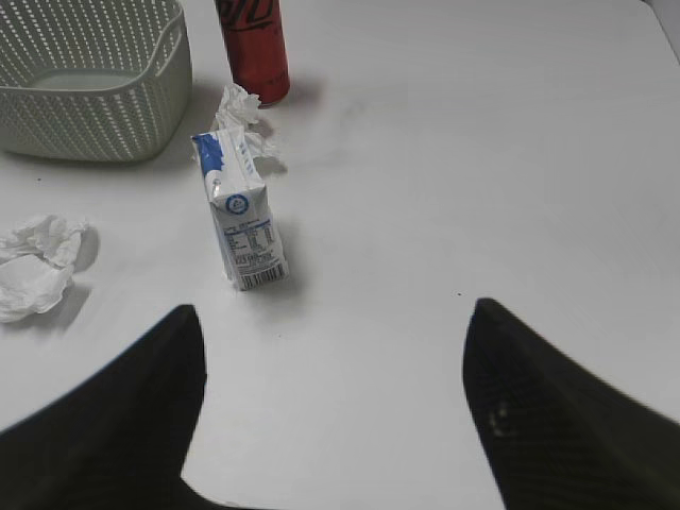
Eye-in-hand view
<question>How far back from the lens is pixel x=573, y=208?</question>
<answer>roughly 41.3 centimetres</answer>
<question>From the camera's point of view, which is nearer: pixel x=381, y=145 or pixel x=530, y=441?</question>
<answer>pixel x=530, y=441</answer>
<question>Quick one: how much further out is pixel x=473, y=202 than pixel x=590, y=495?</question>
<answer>roughly 35.3 centimetres</answer>
